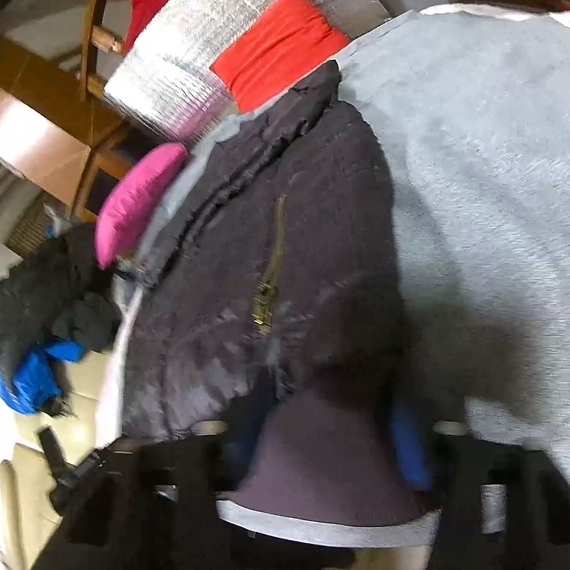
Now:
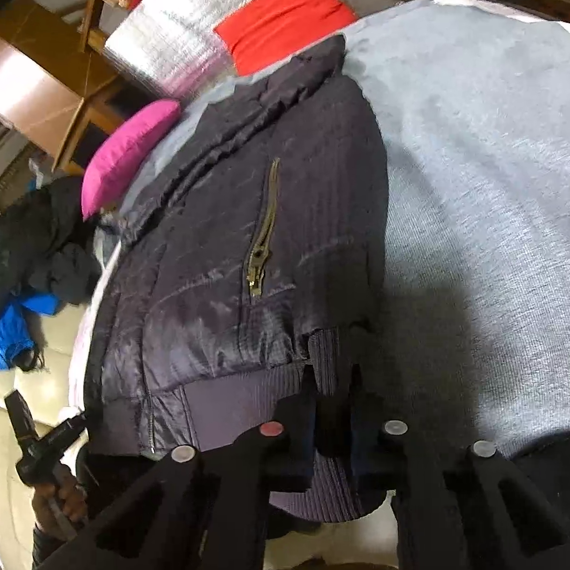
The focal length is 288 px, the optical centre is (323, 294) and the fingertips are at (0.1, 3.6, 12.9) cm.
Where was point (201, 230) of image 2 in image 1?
[214, 270]
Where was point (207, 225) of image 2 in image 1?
[220, 265]
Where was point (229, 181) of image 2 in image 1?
[239, 220]
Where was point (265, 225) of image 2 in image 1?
[272, 262]
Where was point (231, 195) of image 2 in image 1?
[241, 234]
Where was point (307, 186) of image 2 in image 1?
[316, 220]
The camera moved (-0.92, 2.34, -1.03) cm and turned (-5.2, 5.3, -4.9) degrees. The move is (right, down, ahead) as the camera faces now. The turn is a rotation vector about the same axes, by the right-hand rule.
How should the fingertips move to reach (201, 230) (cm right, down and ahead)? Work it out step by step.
Match in image 1: (214, 270)
Lens distortion: too large to triangulate
Depth ~ 25.0 cm
Right of the camera ~ -11.6 cm
Down from the camera ~ -6.1 cm
From the fingertips = (right, down, depth) - fingertips = (-11.6, -6.1, 25.0) - (0.1, 3.6, 12.9) = (-11.7, -9.7, 12.1) cm
Would closing now pinch that exact spot? no
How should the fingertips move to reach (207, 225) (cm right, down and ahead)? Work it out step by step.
Match in image 1: (220, 265)
Lens distortion: too large to triangulate
Depth ~ 24.6 cm
Right of the camera ~ -10.8 cm
Down from the camera ~ -6.4 cm
From the fingertips = (right, down, depth) - fingertips = (-10.8, -6.4, 24.6) - (0.1, 3.6, 12.9) = (-10.9, -10.0, 11.7) cm
Would closing now pinch that exact spot? no
